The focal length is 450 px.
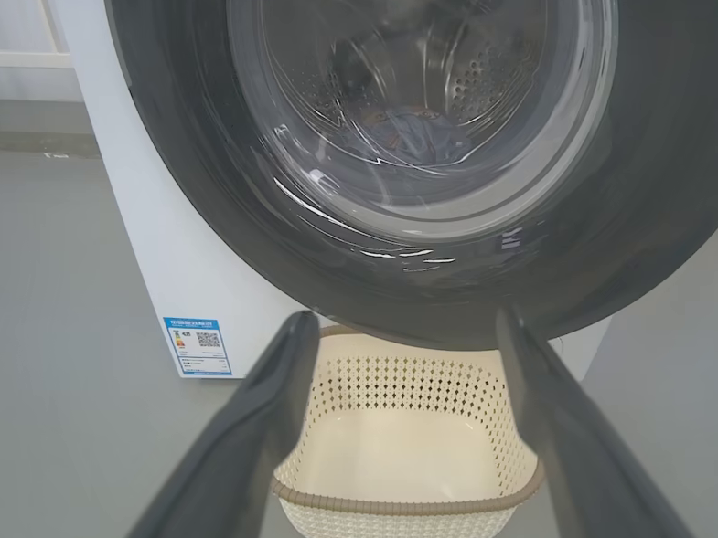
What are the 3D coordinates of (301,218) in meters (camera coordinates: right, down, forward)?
(-0.054, -0.049, 0.446)

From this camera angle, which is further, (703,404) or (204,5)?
(703,404)

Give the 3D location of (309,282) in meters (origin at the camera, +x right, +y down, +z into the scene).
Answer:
(-0.046, 0.013, 0.447)

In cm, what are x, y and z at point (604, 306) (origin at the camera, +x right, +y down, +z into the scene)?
(19.0, 3.0, 32.7)

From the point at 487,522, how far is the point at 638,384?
0.387m

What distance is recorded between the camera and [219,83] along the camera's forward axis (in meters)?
0.397

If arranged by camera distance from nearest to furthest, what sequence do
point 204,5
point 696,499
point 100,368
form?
1. point 204,5
2. point 696,499
3. point 100,368

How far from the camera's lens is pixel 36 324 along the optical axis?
759 mm

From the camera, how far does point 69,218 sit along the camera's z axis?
985 mm

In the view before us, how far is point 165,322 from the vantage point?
0.594 m

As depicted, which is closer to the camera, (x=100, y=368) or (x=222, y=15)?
(x=222, y=15)

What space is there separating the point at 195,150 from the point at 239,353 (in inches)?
11.68

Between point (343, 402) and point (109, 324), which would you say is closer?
point (343, 402)

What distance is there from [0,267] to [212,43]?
0.719 m

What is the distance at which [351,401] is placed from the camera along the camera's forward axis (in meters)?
0.616

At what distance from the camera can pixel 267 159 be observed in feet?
1.425

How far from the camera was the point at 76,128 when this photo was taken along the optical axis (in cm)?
112.1

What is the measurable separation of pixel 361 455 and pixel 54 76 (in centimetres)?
118.1

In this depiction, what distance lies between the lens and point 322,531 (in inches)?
17.24

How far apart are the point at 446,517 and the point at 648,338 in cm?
54.1

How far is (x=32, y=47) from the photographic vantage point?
1.106m

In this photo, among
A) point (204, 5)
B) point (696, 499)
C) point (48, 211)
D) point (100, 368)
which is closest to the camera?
point (204, 5)

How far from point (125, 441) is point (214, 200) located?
1.164 ft
